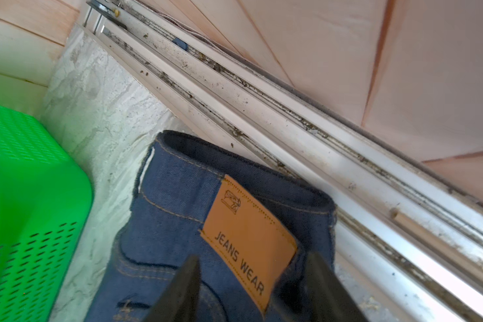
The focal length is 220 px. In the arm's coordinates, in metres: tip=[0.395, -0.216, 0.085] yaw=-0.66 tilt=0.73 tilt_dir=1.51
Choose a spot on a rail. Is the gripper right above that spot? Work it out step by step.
Rail: at (325, 164)
Where the gripper would land: (268, 246)
Offset right in the picture ≈ 0.018 m
Offset up in the picture ≈ 0.041 m
Picture right, in the arm's axes = (cos(yaw), sin(yaw)) = (cos(-0.66), sin(-0.66)) = (0.790, -0.613)
Picture up, in the arm's axes = (-sin(yaw), cos(yaw)) = (0.613, 0.790)
Move = offset right × picture right + offset up × picture up = 0.018 × (0.790, -0.613) + 0.041 × (0.613, 0.790) = (0.039, 0.021) m
Target = tip + move = (0.395, -0.216) + (0.039, 0.021) = (0.434, -0.195) m
Length of the move = √(0.039² + 0.021²) = 0.044 m
Lined up (within 0.02 m)? 0.044 ≥ 0.02, so no
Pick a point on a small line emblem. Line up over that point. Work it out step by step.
Small line emblem: at (231, 199)
Where the gripper would land: (268, 246)
Offset right in the picture ≈ -0.026 m
Offset up in the picture ≈ 0.020 m
Picture right, in the arm's axes = (cos(yaw), sin(yaw)) = (cos(-0.66), sin(-0.66)) = (0.790, -0.613)
Picture up, in the arm's axes = (-sin(yaw), cos(yaw)) = (0.613, 0.790)
Move = offset right × picture right + offset up × picture up = -0.026 × (0.790, -0.613) + 0.020 × (0.613, 0.790) = (-0.008, 0.032) m
Target = tip + move = (0.395, -0.216) + (-0.008, 0.032) = (0.387, -0.184) m
Length of the move = √((-0.008)² + 0.032²) = 0.033 m
Already lined up (within 0.02 m)? 0.033 ≥ 0.02, so no
